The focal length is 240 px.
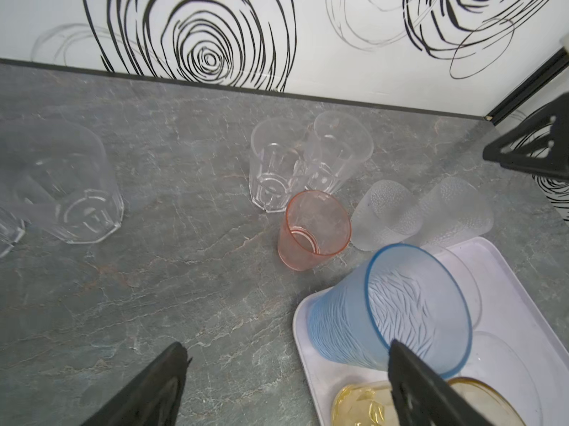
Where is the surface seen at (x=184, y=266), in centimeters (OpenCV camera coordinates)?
(-11.2, 5.7, 27.1)

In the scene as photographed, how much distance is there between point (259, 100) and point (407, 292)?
374 millimetres

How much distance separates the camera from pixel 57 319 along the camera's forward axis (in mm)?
222

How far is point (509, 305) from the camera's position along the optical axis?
35.9 centimetres

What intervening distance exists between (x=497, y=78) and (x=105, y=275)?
0.855 meters

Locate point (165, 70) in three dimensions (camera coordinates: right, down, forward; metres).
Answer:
(-0.207, -0.232, 0.424)

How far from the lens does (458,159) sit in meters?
0.514

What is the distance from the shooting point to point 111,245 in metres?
0.264

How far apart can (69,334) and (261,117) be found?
36.1 cm

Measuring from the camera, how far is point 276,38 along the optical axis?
422 millimetres

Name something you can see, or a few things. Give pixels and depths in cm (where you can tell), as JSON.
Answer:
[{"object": "pink glass", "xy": [313, 228]}, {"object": "pale lilac tray", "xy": [510, 291], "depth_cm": 37.3}]

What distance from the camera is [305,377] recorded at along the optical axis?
9.83 inches

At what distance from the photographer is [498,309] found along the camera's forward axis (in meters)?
0.351

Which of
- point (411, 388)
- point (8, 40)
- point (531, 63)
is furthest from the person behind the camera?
point (531, 63)

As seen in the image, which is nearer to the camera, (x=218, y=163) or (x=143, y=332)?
(x=143, y=332)

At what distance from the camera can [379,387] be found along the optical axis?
0.252 meters

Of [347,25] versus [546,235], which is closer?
[347,25]

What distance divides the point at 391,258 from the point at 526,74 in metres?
0.734
